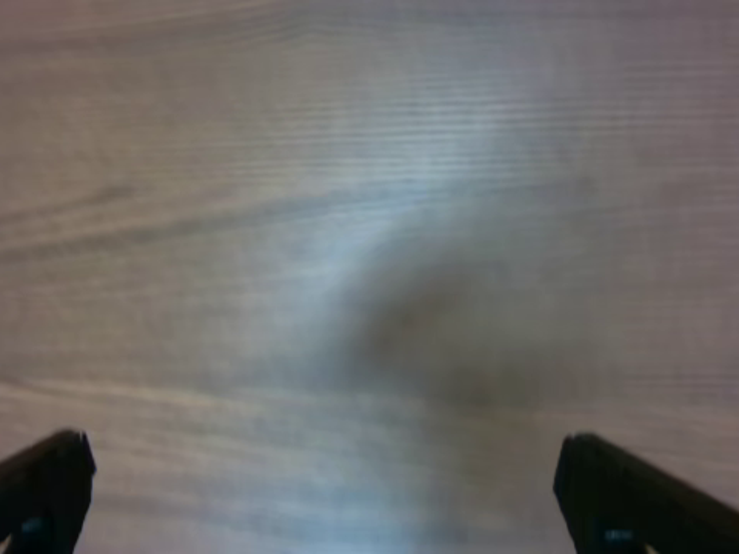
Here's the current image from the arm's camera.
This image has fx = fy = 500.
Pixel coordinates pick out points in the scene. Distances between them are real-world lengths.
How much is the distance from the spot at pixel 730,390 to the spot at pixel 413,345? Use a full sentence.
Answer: As the crow flies, the spot at pixel 730,390 to the spot at pixel 413,345 is 16.0 cm.
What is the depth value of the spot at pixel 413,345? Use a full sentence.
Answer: The camera sees the spot at pixel 413,345 at a depth of 28.0 cm.
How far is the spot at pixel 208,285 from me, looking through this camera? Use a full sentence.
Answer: Judging by eye, the spot at pixel 208,285 is 28.7 cm from the camera.
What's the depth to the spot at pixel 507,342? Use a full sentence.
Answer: From the viewpoint of this photo, the spot at pixel 507,342 is 27.6 cm away.
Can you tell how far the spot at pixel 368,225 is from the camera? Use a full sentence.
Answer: The picture puts the spot at pixel 368,225 at a depth of 27.8 cm.
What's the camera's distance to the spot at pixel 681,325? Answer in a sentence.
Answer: The distance from the camera to the spot at pixel 681,325 comes out to 26.9 cm.
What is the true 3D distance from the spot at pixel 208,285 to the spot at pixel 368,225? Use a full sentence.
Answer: The spot at pixel 368,225 lies at a distance from the spot at pixel 208,285 of about 10.0 cm.
